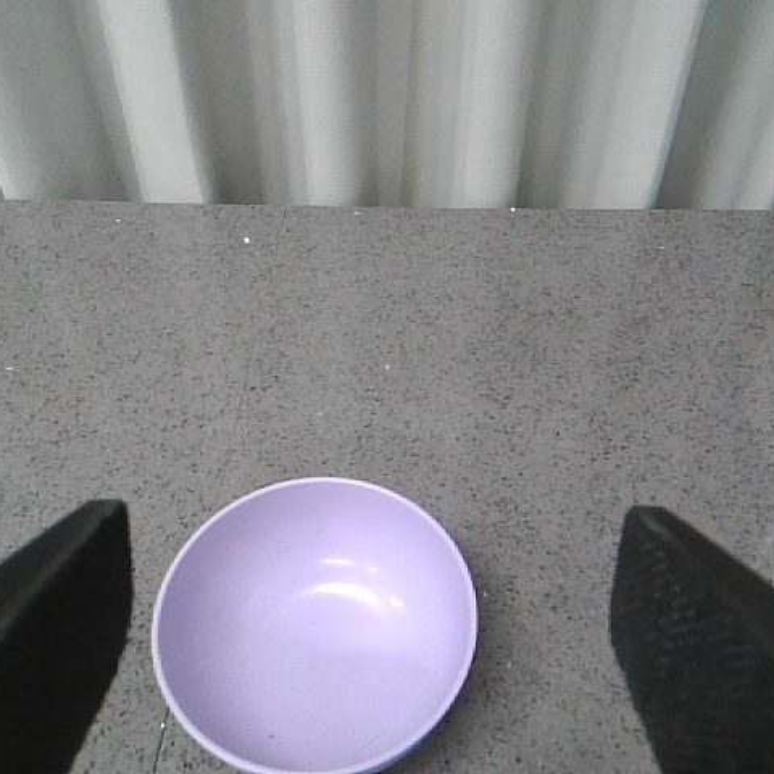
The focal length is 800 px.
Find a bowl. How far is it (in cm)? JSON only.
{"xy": [313, 628], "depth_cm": 37.9}
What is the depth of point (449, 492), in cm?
45.2
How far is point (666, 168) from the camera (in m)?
0.674
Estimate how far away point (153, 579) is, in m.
0.409
